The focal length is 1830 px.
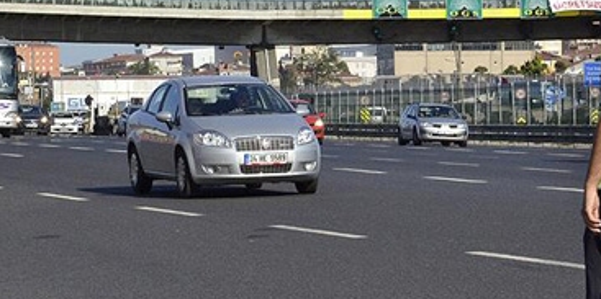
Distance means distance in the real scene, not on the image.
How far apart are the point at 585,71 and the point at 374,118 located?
18.0 m

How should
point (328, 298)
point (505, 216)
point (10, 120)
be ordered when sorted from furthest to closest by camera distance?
1. point (10, 120)
2. point (505, 216)
3. point (328, 298)

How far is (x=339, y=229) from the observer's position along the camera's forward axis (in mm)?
17007

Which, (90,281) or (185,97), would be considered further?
(185,97)

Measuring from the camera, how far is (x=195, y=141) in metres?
22.0

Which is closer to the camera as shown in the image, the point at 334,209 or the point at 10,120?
the point at 334,209

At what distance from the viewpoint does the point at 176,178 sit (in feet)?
75.3

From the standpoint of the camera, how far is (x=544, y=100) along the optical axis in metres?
62.3

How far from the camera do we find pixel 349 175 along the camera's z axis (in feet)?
93.5

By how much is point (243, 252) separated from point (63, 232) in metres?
3.00

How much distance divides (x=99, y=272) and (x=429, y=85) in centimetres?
6108

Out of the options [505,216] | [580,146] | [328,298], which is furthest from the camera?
[580,146]

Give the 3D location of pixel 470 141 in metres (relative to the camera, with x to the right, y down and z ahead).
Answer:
(5.91, -0.29, 63.85)

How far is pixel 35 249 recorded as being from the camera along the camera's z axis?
15218mm

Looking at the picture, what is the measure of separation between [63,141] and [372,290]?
1835 inches

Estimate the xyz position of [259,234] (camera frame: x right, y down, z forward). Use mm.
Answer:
(-368, 766, 16465)

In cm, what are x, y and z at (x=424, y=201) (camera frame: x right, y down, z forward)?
(144, 61, 2127)

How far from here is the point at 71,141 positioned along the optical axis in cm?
5781

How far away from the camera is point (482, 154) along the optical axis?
41.5 meters

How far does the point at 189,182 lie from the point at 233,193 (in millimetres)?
1305

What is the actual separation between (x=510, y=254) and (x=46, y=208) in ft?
27.1

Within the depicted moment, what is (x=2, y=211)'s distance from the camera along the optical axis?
20.5 m

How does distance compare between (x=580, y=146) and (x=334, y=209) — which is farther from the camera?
(x=580, y=146)
